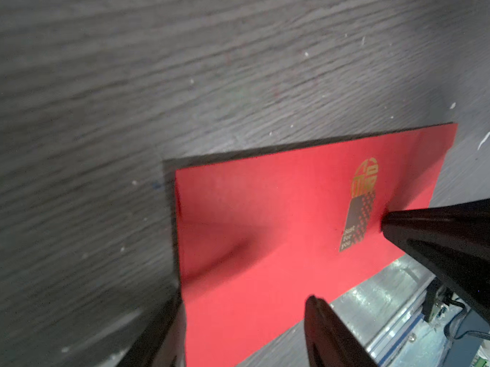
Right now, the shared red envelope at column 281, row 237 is 4 cm from the gripper tips.
